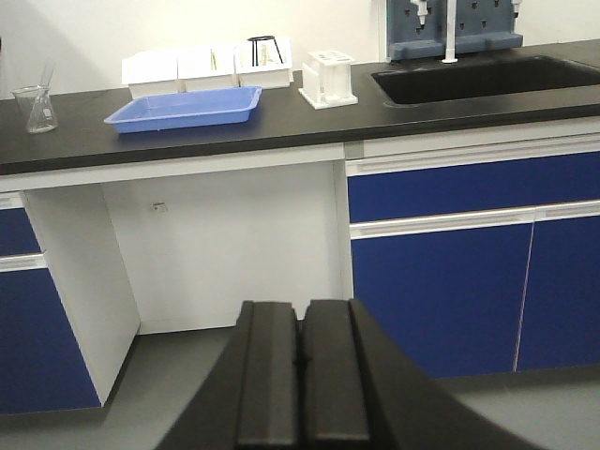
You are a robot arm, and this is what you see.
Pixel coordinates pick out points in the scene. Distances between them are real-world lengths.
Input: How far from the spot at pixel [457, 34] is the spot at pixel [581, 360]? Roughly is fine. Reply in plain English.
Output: Estimated: 40 inches.
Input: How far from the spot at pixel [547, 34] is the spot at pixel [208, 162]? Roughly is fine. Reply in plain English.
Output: Estimated: 50 inches.
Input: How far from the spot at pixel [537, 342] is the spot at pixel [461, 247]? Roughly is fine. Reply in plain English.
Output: Estimated: 13 inches.
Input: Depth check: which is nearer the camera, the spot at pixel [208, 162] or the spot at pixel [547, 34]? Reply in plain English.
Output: The spot at pixel [208, 162] is closer to the camera.
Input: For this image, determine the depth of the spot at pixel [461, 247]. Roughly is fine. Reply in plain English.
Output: 40 inches.
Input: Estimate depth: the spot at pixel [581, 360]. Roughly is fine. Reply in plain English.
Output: Roughly 45 inches from the viewpoint.
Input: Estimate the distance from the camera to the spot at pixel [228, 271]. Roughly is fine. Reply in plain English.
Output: Somewhere near 57 inches.
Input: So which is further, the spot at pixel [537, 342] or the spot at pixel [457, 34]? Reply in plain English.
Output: The spot at pixel [457, 34] lies farther out.
